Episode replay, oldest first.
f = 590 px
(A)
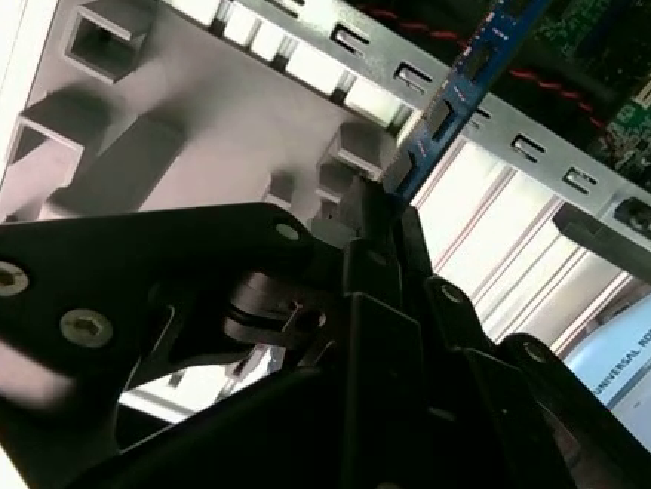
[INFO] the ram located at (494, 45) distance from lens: 142 mm
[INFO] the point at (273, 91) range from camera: 348 mm
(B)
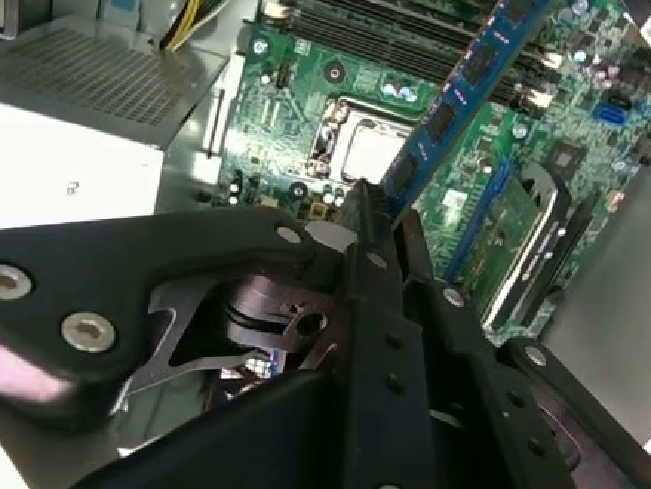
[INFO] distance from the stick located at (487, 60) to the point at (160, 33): 234 mm
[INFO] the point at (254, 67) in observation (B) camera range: 330 mm
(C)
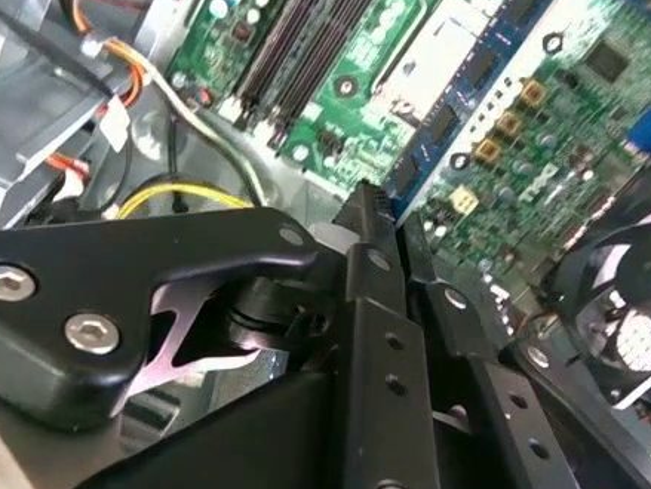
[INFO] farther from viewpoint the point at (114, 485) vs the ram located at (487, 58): the ram located at (487, 58)
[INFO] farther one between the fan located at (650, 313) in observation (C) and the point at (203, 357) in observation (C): the fan located at (650, 313) in observation (C)
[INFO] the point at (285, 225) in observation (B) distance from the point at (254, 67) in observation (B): 231 mm
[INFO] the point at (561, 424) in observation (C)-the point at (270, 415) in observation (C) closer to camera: the point at (270, 415) in observation (C)
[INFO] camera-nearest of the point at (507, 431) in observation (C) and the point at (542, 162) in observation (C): the point at (507, 431) in observation (C)
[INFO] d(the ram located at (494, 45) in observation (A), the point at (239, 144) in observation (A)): 240 mm
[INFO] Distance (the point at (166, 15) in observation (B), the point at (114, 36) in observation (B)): 34 mm
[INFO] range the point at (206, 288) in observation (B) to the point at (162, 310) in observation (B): 11 mm
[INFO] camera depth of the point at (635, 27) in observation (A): 281 mm
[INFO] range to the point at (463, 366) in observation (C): 98 mm
